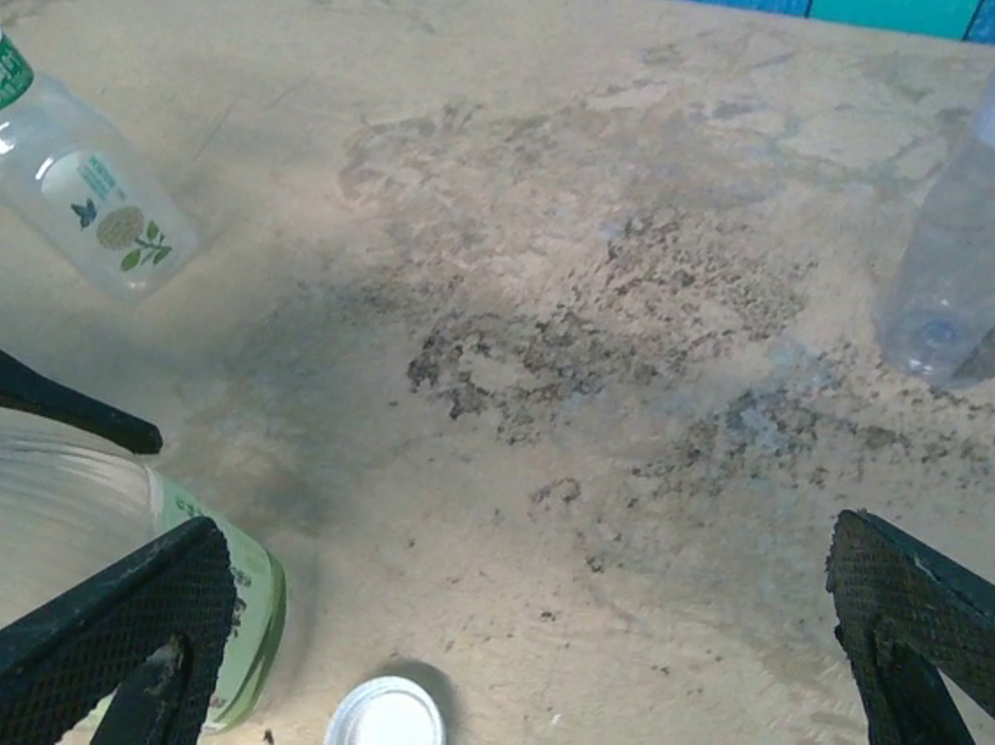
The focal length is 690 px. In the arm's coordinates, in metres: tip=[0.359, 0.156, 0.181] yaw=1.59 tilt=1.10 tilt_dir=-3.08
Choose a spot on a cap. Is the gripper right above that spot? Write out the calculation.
Cap: at (387, 716)
Going straight down, the gripper lands at: (578, 704)
Offset right in the picture ~ -0.067 m
Offset up in the picture ~ -0.004 m
Picture right, in the arm's axes = (cos(yaw), sin(yaw)) = (cos(1.59), sin(1.59)) = (-0.019, 1.000)
Picture up, in the arm's axes = (-sin(yaw), cos(yaw)) = (-1.000, -0.019)
Move = offset right * picture right + offset up * picture up = -0.067 * (-0.019, 1.000) + (-0.004) * (-1.000, -0.019) = (0.005, -0.067) m
New position = tip + move = (0.359, 0.156) + (0.005, -0.067) = (0.364, 0.089) m
Distance to move = sqrt(0.005**2 + (-0.067)**2) = 0.067 m
Lined up (within 0.02 m)? 0.067 >= 0.02, so no
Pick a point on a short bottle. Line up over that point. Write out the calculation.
Short bottle: at (62, 554)
Going straight down, the gripper lands at: (578, 704)
Offset right in the picture ~ -0.110 m
Offset up in the picture ~ 0.016 m
Picture right, in the arm's axes = (cos(yaw), sin(yaw)) = (cos(1.59), sin(1.59)) = (-0.019, 1.000)
Picture up, in the arm's axes = (-sin(yaw), cos(yaw)) = (-1.000, -0.019)
Move = offset right * picture right + offset up * picture up = -0.110 * (-0.019, 1.000) + 0.016 * (-1.000, -0.019) = (-0.014, -0.110) m
New position = tip + move = (0.359, 0.156) + (-0.014, -0.110) = (0.345, 0.046) m
Distance to move = sqrt((-0.014)**2 + (-0.110)**2) = 0.111 m
Lined up before the move (within 0.02 m)? 0.111 >= 0.02, so no
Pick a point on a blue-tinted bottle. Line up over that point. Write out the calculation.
Blue-tinted bottle: at (985, 201)
Going straight down, the gripper lands at: (578, 704)
Offset right in the picture ~ 0.139 m
Offset up in the picture ~ 0.129 m
Picture right, in the arm's axes = (cos(yaw), sin(yaw)) = (cos(1.59), sin(1.59)) = (-0.019, 1.000)
Picture up, in the arm's axes = (-sin(yaw), cos(yaw)) = (-1.000, -0.019)
Move = offset right * picture right + offset up * picture up = 0.139 * (-0.019, 1.000) + 0.129 * (-1.000, -0.019) = (-0.132, 0.137) m
New position = tip + move = (0.359, 0.156) + (-0.132, 0.137) = (0.227, 0.293) m
Distance to move = sqrt((-0.132)**2 + 0.137**2) = 0.190 m
Lined up before the move (within 0.02 m)? 0.190 >= 0.02, so no
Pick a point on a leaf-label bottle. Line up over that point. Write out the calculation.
Leaf-label bottle: at (71, 166)
Going straight down, the gripper lands at: (578, 704)
Offset right in the picture ~ -0.213 m
Offset up in the picture ~ 0.201 m
Picture right, in the arm's axes = (cos(yaw), sin(yaw)) = (cos(1.59), sin(1.59)) = (-0.019, 1.000)
Picture up, in the arm's axes = (-sin(yaw), cos(yaw)) = (-1.000, -0.019)
Move = offset right * picture right + offset up * picture up = -0.213 * (-0.019, 1.000) + 0.201 * (-1.000, -0.019) = (-0.197, -0.217) m
New position = tip + move = (0.359, 0.156) + (-0.197, -0.217) = (0.162, -0.061) m
Distance to move = sqrt((-0.197)**2 + (-0.217)**2) = 0.293 m
Lined up before the move (within 0.02 m)? 0.293 >= 0.02, so no
